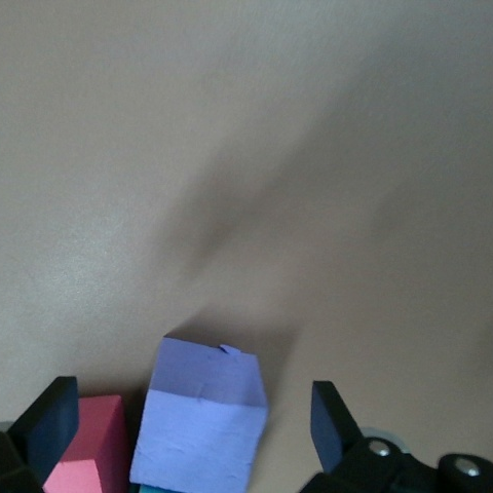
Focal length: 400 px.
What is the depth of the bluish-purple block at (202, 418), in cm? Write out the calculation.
Real size ≈ 6.2 cm
Endpoints: (144, 407), (263, 431)
Apparent size = √((263 - 144)² + (431 - 407)²) = 121 px
Distance from the camera = focal length × real size / apparent size = 400 × 6.2 / 121 = 20.5 cm
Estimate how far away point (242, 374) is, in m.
0.231
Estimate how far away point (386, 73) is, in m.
0.220
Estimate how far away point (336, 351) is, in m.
0.258
